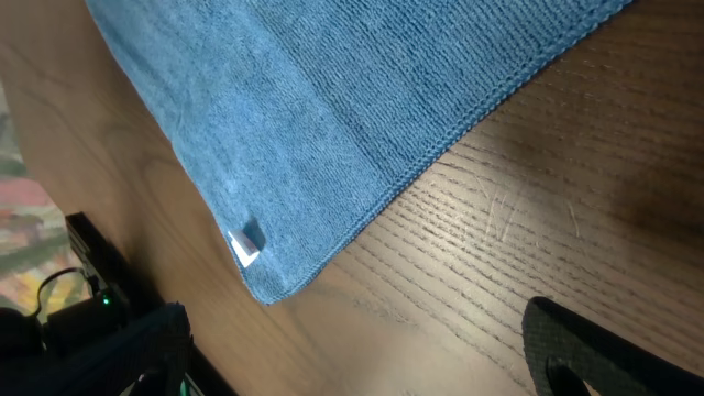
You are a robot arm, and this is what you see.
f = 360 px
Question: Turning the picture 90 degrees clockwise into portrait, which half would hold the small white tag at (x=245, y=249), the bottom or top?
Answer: Top.

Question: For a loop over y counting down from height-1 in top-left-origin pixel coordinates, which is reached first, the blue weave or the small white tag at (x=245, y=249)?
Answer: The small white tag.

